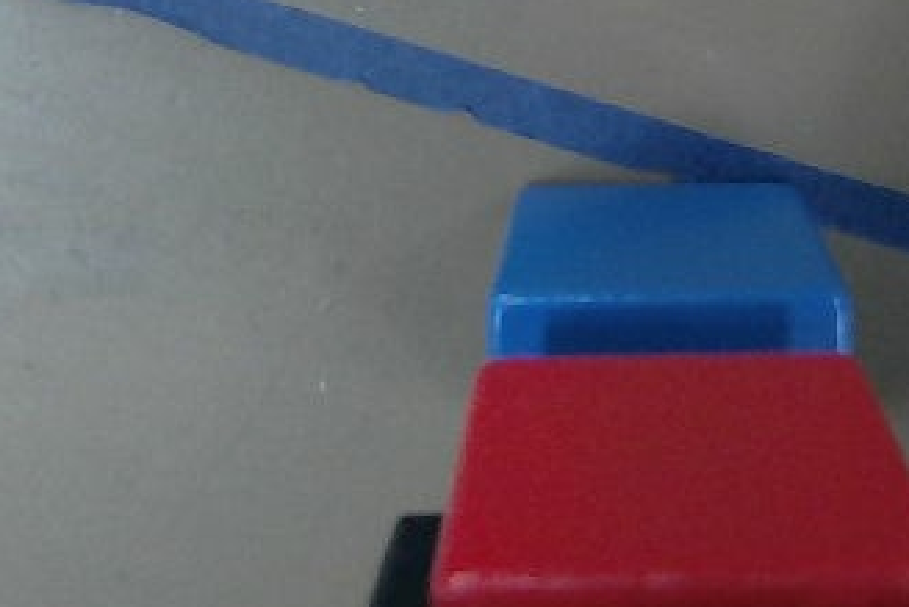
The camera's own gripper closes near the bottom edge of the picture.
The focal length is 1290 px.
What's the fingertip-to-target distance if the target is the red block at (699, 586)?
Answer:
approx 42 millimeters
